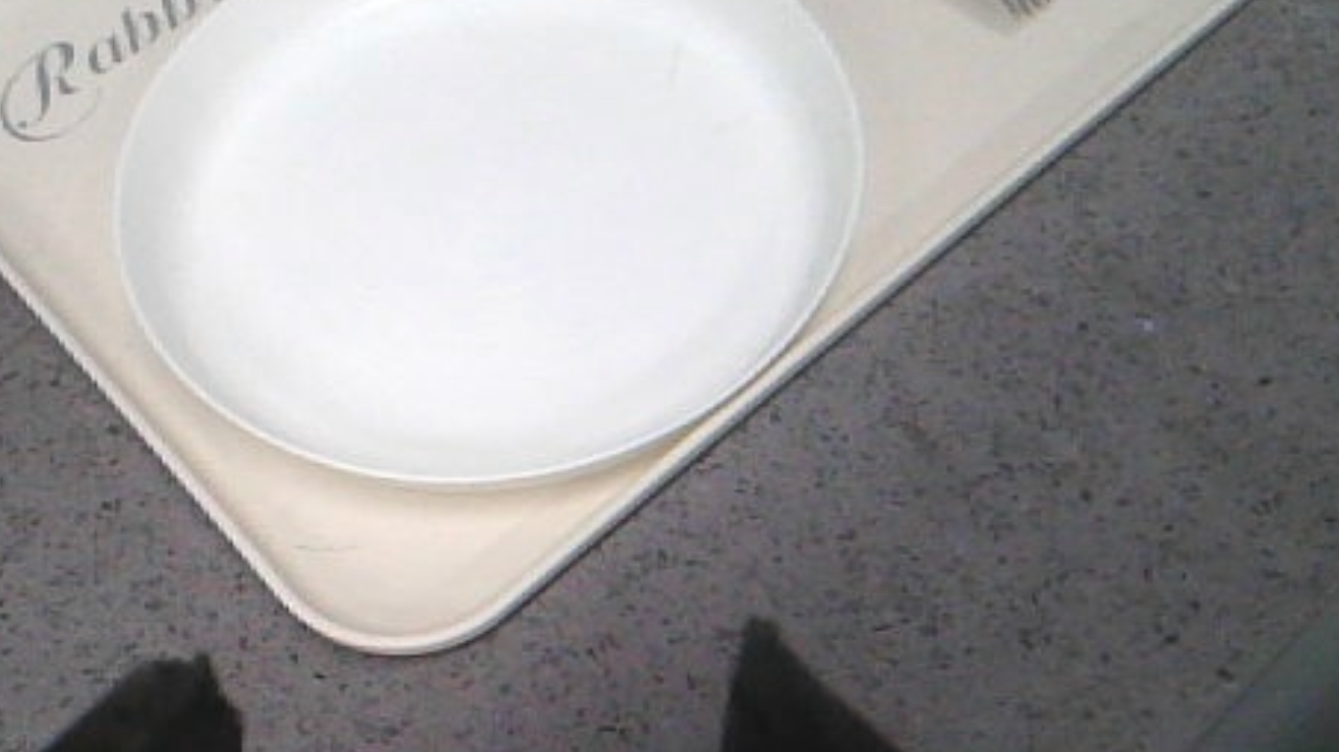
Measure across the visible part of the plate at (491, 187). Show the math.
Physical size ~ 18.3 cm
Edges: (116, 193), (859, 193)
Size in the image = 859 - 116 = 743 px
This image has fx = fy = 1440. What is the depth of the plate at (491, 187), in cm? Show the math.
Distance from the camera = focal length * physical size / size in the image = 1440 * 18.3 / 743 = 35.5 cm
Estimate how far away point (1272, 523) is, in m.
0.306
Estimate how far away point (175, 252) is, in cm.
36.5
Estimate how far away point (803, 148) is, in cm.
36.0
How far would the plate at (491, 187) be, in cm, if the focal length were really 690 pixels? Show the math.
Distance from the camera = focal length * physical size / size in the image = 690 * 18.3 / 743 = 17.0 cm
